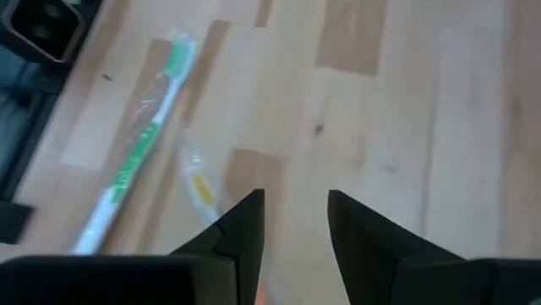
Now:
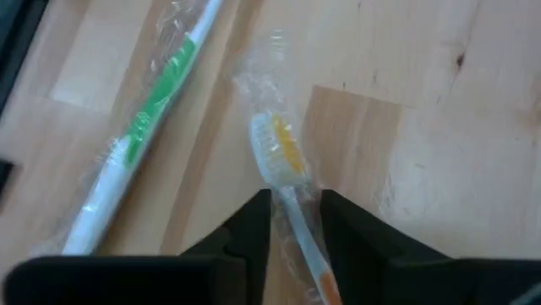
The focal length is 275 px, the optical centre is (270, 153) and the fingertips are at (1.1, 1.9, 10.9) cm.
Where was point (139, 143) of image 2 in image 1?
[121, 190]
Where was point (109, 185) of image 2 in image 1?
[102, 218]
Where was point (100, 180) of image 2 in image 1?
[96, 215]
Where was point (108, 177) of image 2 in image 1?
[102, 213]
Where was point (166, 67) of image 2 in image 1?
[138, 140]
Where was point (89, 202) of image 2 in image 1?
[88, 230]
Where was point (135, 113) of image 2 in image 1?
[118, 170]
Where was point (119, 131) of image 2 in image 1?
[108, 182]
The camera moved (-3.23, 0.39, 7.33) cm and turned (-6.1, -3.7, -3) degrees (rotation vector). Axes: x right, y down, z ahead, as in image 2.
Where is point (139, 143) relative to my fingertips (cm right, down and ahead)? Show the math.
In image 1: (121, 190)
Lens distortion: small
Corrected for the turn = (121, 190) rotated by (6.1, 3.7, 3) degrees = (143, 153)
Shift in y = 153 − 143 = 10 px
Pixels from centre = 153 − 153 = 0 px
Depth = (focal length × move down − pixels from centre × move ahead) ÷ shift = (275 × 0.39 − 0 × 7.33) ÷ 10 = (107.25 − 0) ÷ 10 = 107.25 ÷ 10 = 10.7 cm
Right of the camera = (x − centre x) × depth ÷ focal length = (139 − 270) × 10.7 ÷ 275 = -5.1 cm
Down from the camera = (y − centre y) × depth ÷ focal length = (143 − 153) × 10.7 ÷ 275 = -0.4 cm
Offset = (right, down, depth) − fingertips = (-5.1, -0.4, 10.7) − (1.1, 1.9, 10.9) = (-6.2, -2.3, -0.2) cm
Is that point where the fingertips would close? no
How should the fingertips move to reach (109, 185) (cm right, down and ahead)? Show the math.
In image 1: (102, 218)
Lens distortion: small, but the shift is too small to rely on once the turn is undone
Estimated depth ≈ 11.3 cm
Right of the camera = (x − centre x) × depth ÷ focal length = (109 − 270) × 11.3 ÷ 275 = -6.6 cm
Down from the camera = (y − centre y) × depth ÷ focal length = (185 − 153) × 11.3 ÷ 275 = 1.3 cm
Offset = (right, down, depth) − fingertips = (-6.6, 1.3, 11.3) − (1.1, 1.9, 10.9) = (-7.7, -0.6, 0.4) cm
Is that point where the fingertips would close? no
